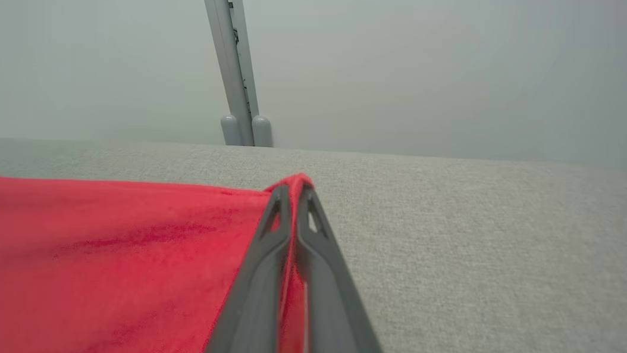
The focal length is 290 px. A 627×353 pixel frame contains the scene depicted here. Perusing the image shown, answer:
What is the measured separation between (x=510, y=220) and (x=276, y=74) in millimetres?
447

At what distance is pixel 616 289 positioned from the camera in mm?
179

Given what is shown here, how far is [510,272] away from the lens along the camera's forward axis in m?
0.19

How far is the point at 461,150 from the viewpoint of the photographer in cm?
59.0

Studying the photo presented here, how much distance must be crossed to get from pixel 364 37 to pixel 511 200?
35.0 centimetres

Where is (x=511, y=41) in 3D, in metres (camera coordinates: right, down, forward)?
(0.306, -0.209, 0.452)

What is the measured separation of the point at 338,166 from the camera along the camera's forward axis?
28.6cm

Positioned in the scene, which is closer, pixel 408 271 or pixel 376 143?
pixel 408 271

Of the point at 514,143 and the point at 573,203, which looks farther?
the point at 514,143

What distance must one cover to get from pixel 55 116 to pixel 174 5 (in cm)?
48.0

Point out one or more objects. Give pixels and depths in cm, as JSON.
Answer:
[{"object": "vertical metal post", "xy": [234, 57], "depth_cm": 53.6}]

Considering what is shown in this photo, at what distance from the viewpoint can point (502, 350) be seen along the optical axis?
151 millimetres

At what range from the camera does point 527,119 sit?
53.1 centimetres

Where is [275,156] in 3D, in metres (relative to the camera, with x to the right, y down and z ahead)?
(-0.041, -0.021, 0.307)

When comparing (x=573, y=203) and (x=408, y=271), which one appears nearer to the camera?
(x=408, y=271)

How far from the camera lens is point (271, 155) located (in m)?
0.31

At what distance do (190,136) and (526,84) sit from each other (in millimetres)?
670

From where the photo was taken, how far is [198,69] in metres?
0.55
